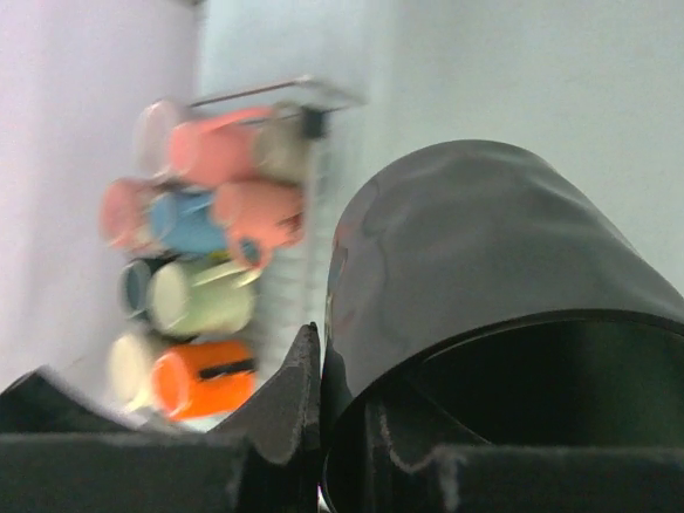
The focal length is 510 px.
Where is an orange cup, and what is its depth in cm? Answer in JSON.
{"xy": [200, 371], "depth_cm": 54.6}
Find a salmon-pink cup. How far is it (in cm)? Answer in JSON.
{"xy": [255, 210], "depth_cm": 50.0}
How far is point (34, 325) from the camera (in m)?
0.73
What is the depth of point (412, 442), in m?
0.07
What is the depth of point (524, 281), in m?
0.10
